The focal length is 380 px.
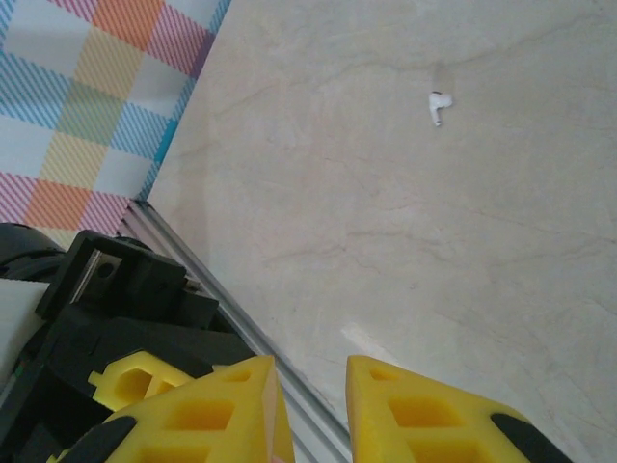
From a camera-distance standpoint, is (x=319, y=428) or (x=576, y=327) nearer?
(x=576, y=327)

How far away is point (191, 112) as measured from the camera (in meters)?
0.655

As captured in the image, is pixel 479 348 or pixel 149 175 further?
pixel 149 175

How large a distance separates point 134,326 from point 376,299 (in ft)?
1.007

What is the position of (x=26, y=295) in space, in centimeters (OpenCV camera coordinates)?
(-9.5, 2.2, 12.9)

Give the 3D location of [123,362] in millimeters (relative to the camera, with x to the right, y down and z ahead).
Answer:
(-55, 39, 115)

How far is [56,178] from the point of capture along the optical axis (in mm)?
636

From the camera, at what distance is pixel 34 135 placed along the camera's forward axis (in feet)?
1.919

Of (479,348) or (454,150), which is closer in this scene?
(479,348)

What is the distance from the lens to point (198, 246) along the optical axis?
590mm

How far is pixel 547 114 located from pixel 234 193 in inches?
15.34

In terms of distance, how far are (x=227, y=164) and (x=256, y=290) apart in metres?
0.202

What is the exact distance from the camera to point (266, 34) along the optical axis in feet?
1.832

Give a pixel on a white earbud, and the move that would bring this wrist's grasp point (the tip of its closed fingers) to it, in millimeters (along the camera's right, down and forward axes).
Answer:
[439,106], offset (132, -159, 279)

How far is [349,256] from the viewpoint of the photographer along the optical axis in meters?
0.420

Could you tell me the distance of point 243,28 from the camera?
596 mm

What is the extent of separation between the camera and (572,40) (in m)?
0.315

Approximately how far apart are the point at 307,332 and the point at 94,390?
1.120 ft
